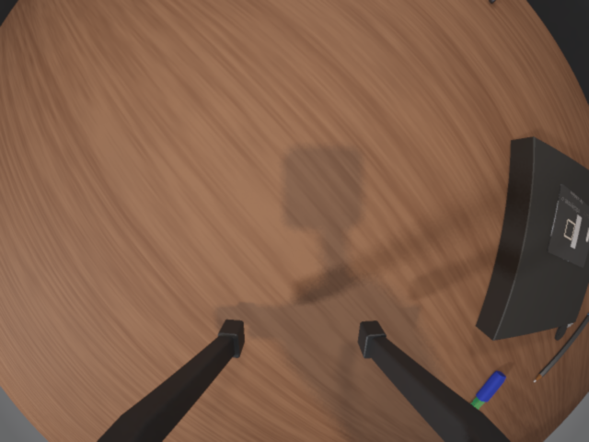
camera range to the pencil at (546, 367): 0.17 m
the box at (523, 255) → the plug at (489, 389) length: 0.15 m
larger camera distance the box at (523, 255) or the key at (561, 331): the key
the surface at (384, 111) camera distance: 0.14 m
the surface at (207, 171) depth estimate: 0.15 m
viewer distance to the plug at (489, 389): 0.16 m
